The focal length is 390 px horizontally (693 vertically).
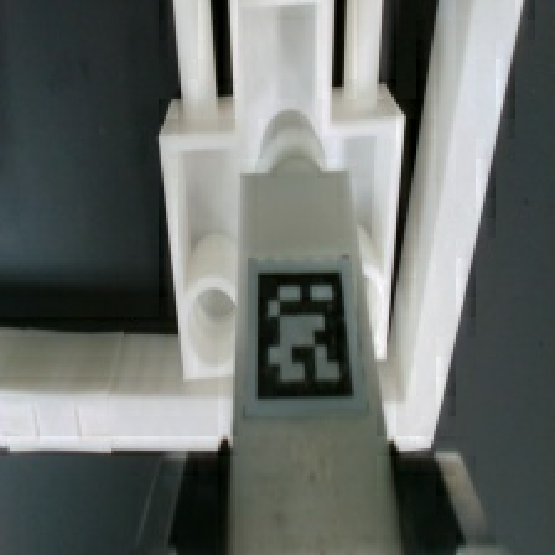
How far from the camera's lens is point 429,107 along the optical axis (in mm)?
183

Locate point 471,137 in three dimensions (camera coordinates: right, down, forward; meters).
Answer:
(0.080, -0.032, 0.166)

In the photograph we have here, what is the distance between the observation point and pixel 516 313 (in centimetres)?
22.9

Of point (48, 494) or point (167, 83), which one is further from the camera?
point (48, 494)

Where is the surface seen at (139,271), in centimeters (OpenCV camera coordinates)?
(-7.4, -0.1, 20.5)

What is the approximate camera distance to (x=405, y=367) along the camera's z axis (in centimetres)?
20.6

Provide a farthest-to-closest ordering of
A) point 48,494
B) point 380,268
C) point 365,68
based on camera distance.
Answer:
point 48,494 > point 380,268 > point 365,68

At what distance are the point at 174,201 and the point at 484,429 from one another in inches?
8.23

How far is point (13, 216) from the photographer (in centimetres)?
19.3

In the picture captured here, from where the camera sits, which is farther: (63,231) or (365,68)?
(63,231)

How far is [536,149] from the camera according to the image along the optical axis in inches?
7.91

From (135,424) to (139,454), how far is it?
4.6cm

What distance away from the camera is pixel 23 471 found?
237 millimetres

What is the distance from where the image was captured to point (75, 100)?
179 millimetres

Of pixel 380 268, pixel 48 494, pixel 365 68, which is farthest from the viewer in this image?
pixel 48 494

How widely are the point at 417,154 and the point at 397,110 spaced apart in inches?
1.20

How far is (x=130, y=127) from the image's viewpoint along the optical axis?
0.605 feet

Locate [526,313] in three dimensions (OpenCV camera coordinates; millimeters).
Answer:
(143, 13, 230)

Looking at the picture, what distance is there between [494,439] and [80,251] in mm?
257

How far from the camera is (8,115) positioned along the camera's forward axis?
17.9cm

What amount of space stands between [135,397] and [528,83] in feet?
0.70

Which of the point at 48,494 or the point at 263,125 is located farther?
the point at 48,494

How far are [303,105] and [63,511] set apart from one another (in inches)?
8.13
